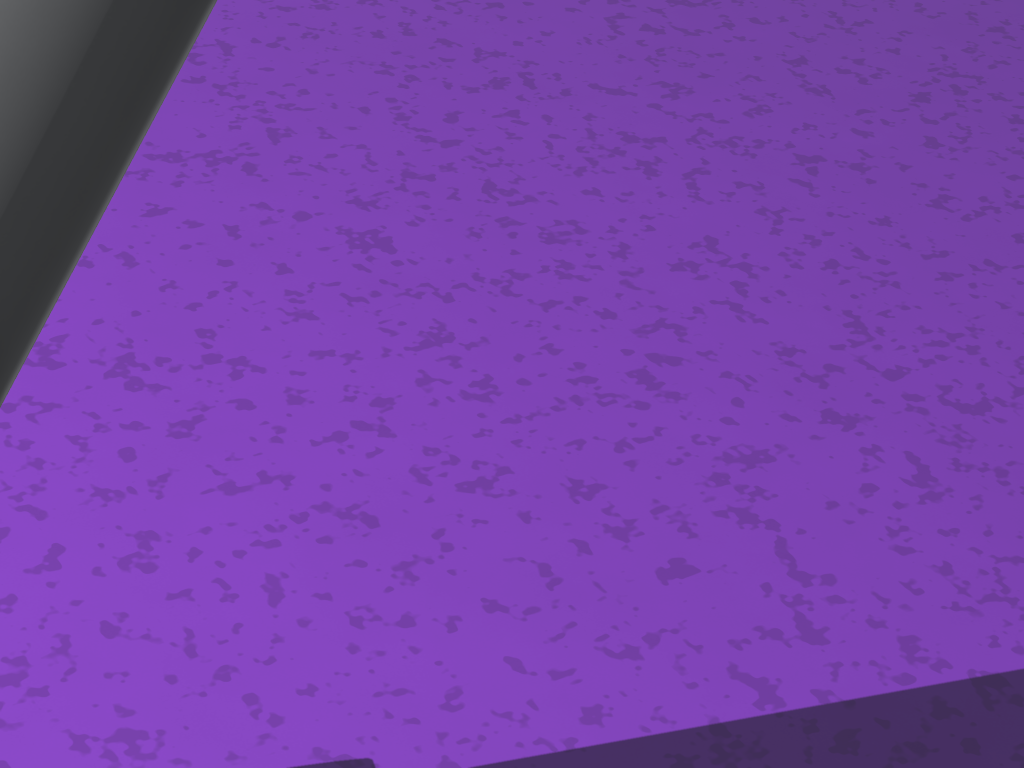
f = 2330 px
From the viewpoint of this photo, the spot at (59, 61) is 44.5 cm away.
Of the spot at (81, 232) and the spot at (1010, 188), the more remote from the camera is the spot at (1010, 188).
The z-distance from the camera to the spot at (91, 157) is 46.0 cm.
